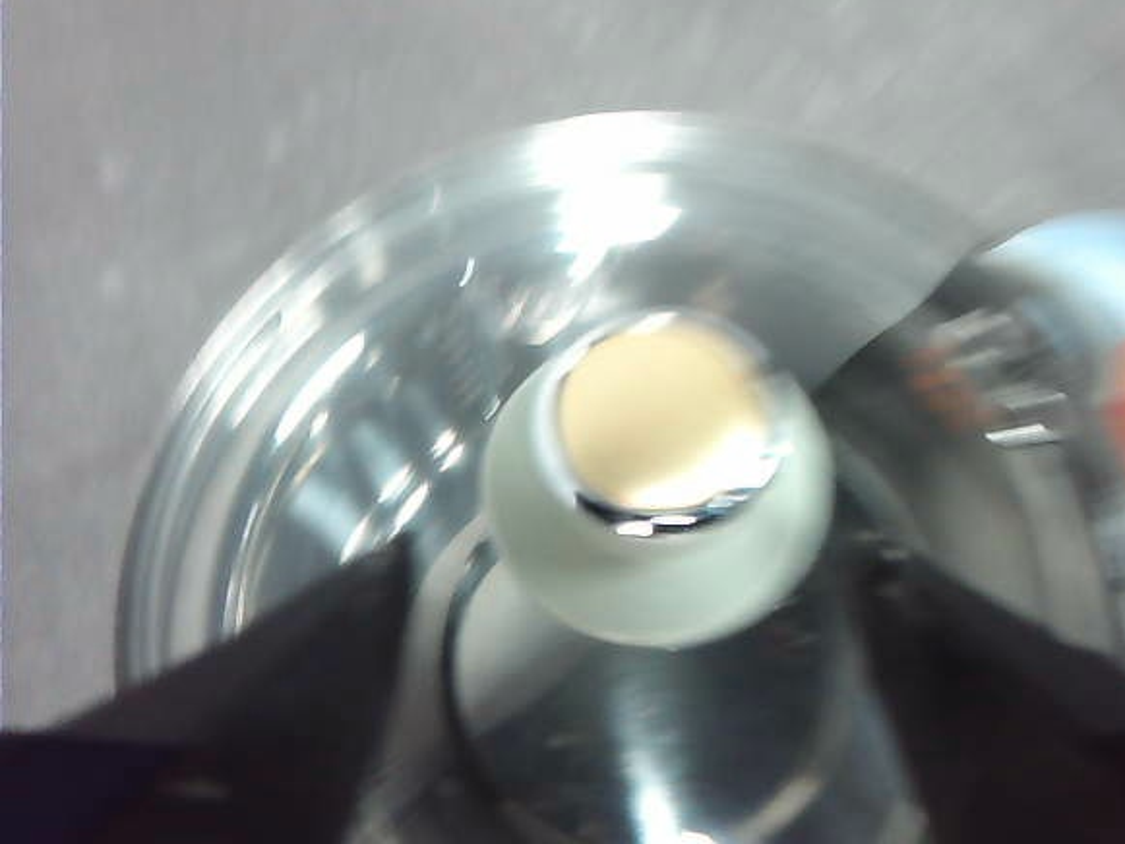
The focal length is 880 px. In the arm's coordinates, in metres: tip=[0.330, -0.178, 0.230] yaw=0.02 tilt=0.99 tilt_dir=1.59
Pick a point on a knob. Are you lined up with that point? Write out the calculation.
Knob: pixel (659, 477)
Going straight down, the gripper lands at: (637, 826)
Gap right in the picture ≈ 0.005 m
Gap up in the picture ≈ 0.029 m
Picture right, in the arm's axes = (cos(yaw), sin(yaw)) = (cos(0.02), sin(0.02)) = (1.000, 0.020)
Picture up, in the arm's axes = (-sin(yaw), cos(yaw)) = (-0.020, 1.000)
Move = gap right × picture right + gap up × picture up = 0.005 × (1.000, 0.020) + 0.029 × (-0.020, 1.000) = (0.004, 0.029) m
New position = tip + move = (0.330, -0.178) + (0.004, 0.029) = (0.334, -0.149) m
Length of the move = √(0.004² + 0.029²) = 0.029 m
Lined up (within 0.02 m)? 0.029 ≥ 0.02, so no
